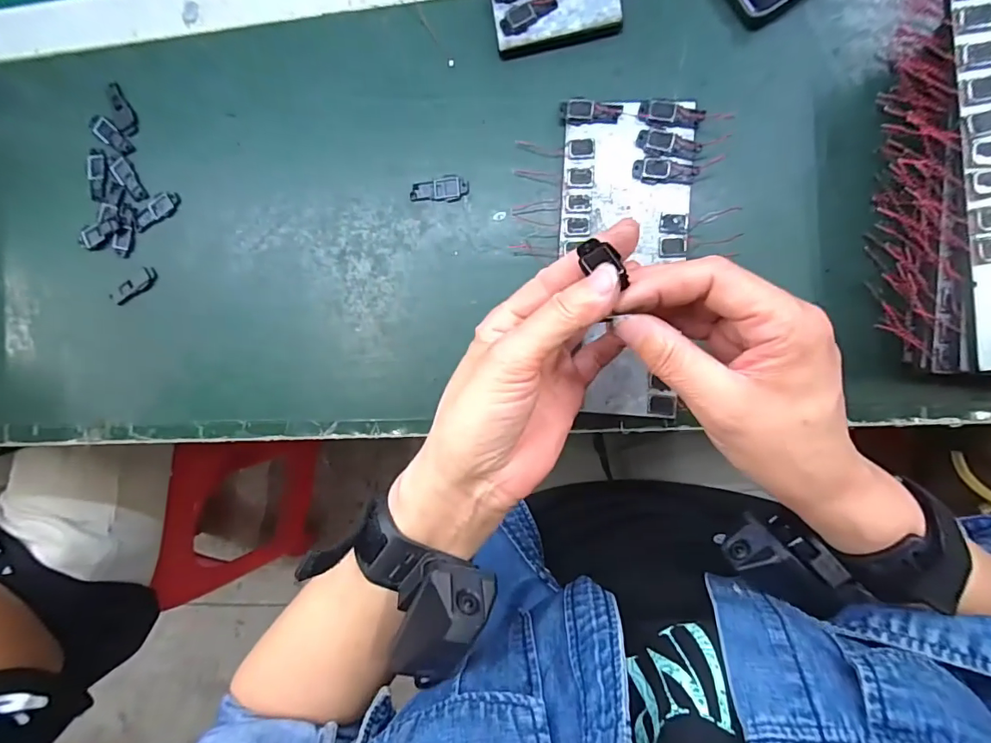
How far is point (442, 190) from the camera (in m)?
0.333
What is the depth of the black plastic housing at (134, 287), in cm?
36.9
